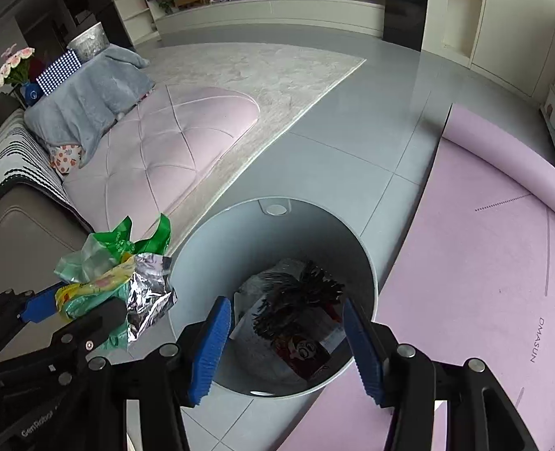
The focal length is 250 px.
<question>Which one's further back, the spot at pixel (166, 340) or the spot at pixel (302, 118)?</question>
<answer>spot at pixel (302, 118)</answer>
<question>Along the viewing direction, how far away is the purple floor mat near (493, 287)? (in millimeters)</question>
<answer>426</answer>
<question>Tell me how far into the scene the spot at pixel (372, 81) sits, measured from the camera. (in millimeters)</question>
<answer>900</answer>
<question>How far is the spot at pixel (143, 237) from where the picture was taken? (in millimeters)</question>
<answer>615</answer>
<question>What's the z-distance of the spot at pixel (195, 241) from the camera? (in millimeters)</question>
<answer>289</answer>
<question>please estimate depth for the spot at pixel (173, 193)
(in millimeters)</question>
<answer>647</answer>
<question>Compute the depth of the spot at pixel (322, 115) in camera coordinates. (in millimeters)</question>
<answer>799</answer>
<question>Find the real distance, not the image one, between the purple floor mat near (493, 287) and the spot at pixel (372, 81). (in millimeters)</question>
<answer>902</answer>
